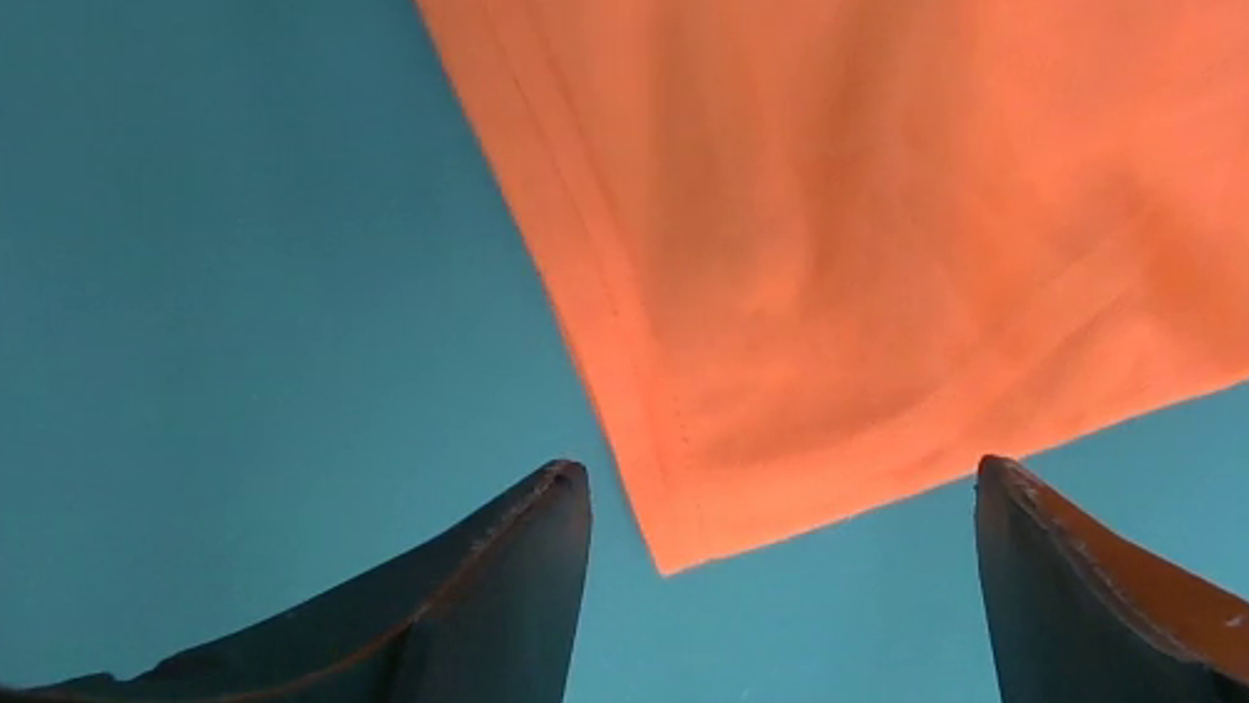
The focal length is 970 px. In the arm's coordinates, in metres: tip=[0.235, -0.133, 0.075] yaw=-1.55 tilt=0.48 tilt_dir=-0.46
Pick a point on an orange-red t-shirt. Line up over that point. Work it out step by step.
Orange-red t-shirt: at (1009, 108)
Spot straight below the gripper: (711, 322)
Offset right in the picture ≈ 0.063 m
Offset up in the picture ≈ 0.043 m
Picture right, in the arm's axes = (cos(yaw), sin(yaw)) = (cos(-1.55), sin(-1.55)) = (0.021, -1.000)
Picture up, in the arm's axes = (-sin(yaw), cos(yaw)) = (1.000, 0.021)
Move = offset right × picture right + offset up × picture up = 0.063 × (0.021, -1.000) + 0.043 × (1.000, 0.021) = (0.044, -0.062) m
Goal = tip + move = (0.235, -0.133) + (0.044, -0.062) = (0.279, -0.195) m
Distance to move = √(0.044² + (-0.062)²) = 0.076 m
Already lined up (within 0.02 m)? 0.076 ≥ 0.02, so no
